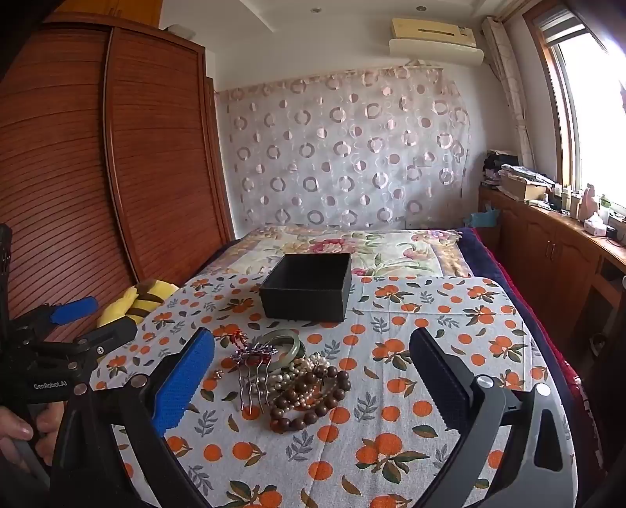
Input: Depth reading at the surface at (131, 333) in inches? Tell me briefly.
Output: About 5.3 inches.
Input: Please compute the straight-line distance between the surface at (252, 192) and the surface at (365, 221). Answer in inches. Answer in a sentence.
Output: I get 45.4 inches.
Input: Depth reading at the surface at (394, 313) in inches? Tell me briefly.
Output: 13.7 inches, roughly.
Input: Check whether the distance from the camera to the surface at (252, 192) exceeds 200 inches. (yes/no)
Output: No.
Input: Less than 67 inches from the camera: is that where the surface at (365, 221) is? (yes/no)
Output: No.
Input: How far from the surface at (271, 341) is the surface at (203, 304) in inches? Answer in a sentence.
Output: It's about 7.8 inches.
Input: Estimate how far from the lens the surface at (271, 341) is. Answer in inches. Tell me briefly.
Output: Roughly 12.5 inches.
